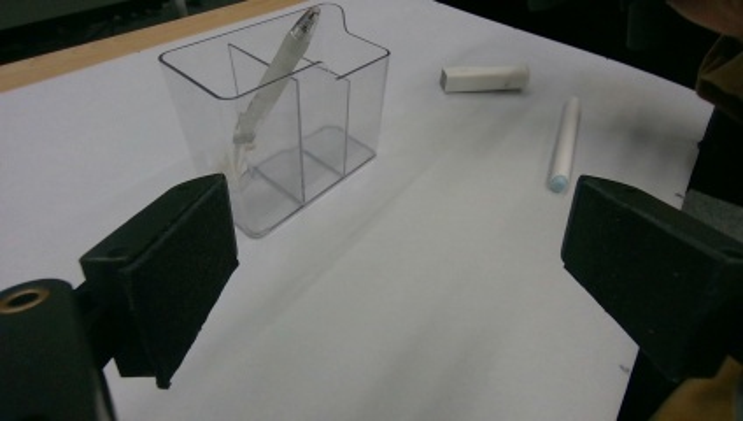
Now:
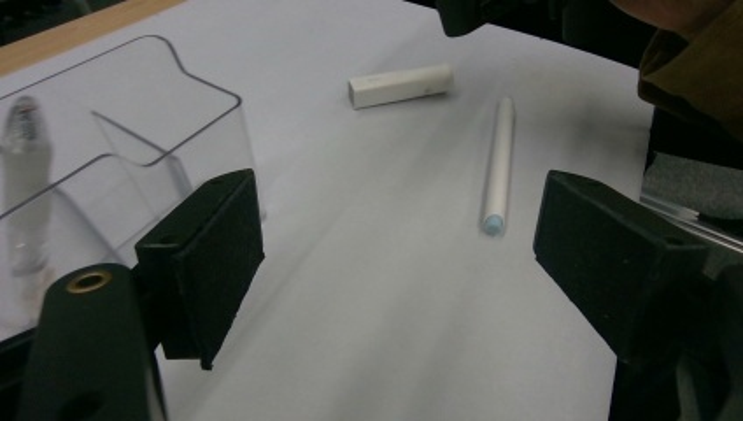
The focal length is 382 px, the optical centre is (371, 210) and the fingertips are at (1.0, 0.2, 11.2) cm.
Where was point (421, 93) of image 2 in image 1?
[501, 87]
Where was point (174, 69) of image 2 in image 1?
[340, 27]
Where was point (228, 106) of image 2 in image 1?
[380, 54]
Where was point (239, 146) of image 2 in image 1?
[379, 87]
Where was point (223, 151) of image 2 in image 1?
[371, 88]
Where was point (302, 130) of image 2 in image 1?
[402, 102]
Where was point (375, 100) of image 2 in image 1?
[462, 87]
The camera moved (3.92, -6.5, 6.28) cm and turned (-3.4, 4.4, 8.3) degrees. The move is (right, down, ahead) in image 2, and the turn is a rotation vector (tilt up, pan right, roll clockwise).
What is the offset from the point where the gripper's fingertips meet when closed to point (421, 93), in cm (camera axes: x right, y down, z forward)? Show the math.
In image 1: (501, 87)
Lens distortion: small
Without the rotation = (501, 87) rotated by (3.4, -4.4, -8.3) degrees = (451, 49)
Parallax in y = 49 − 93 = -44 px
Pixels from centre = 49 − 210 = -161 px
Depth = (focal length × move down − pixels from centre × move ahead) / parallax = (382 × (-6.5) − (-161) × 6.28) / (-44) = (-2483 − (-1011.08)) / (-44) = -1471.92 / (-44) = 33.5 cm
Right of the camera = (x − centre x) × depth / focal length = (421 − 371) × 33.5 / 382 = 4.4 cm
Down from the camera = (y − centre y) × depth / focal length = (93 − 210) × 33.5 / 382 = -10.3 cm
From the fingertips = (right, down, depth) − fingertips = (4.4, -10.3, 33.5) − (1.0, 0.2, 11.2) = (3.4, -10.5, 22.3) cm
Between the fingers? no
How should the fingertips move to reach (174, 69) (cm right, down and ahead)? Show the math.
In image 1: (340, 27)
Lens distortion: small
Without the rotation = (340, 27) rotated by (3.4, -4.4, -8.3) degrees = (280, 5)
Parallax in x = 280 − 174 = 106 px
Pixels from centre = 280 − 371 = -91 px
Depth = (focal length × move right − pixels from centre × move ahead) / parallax = (382 × 3.92 − (-91) × 6.28) / 106 = (1497.44 − (-571.48)) / 106 = 2068.92 / 106 = 19.5 cm
Right of the camera ≈ -10.2 cm
Down from the camera ≈ -7.3 cm
From the fingertips = (right, down, depth) − fingertips = (-10.2, -7.3, 19.5) − (1.0, 0.2, 11.2) = (-11.2, -7.5, 8.3) cm
Between the fingers? no
